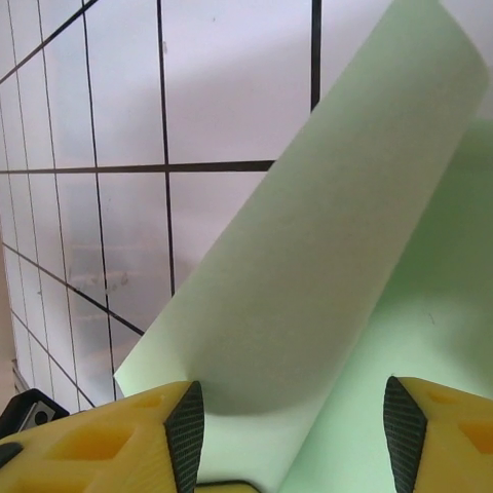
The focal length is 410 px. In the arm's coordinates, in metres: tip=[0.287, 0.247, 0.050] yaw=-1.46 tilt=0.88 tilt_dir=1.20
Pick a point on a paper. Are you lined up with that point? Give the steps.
Paper: at (266, 320)
Where the gripper would land, going straight down: (308, 394)
Gap right in the image ≈ -0.004 m
Gap up in the image ≈ 0.019 m
Image right, in the arm's axes = (cos(yaw), sin(yaw)) = (cos(-1.46), sin(-1.46)) = (0.111, -0.994)
Image up, in the arm's axes = (-sin(yaw), cos(yaw)) = (0.994, 0.111)
Move = gap right × image right + gap up × image up = -0.004 × (0.111, -0.994) + 0.019 × (0.994, 0.111) = (0.018, 0.006) m
New position = tip + move = (0.287, 0.247) + (0.018, 0.006) = (0.305, 0.253) m
Distance to move = √(0.018² + 0.006²) = 0.019 m
Lined up (within 0.02 m)? 0.019 < 0.02, so yes
